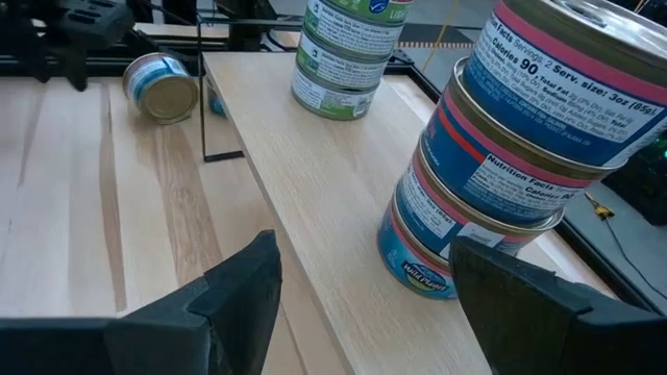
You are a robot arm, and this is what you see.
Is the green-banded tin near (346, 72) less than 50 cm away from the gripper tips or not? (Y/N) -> Y
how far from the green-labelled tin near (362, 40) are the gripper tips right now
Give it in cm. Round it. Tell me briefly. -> About 21 cm from the green-labelled tin near (362, 40).
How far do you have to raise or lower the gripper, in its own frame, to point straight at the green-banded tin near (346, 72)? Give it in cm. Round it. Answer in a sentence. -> It's 5 cm up.
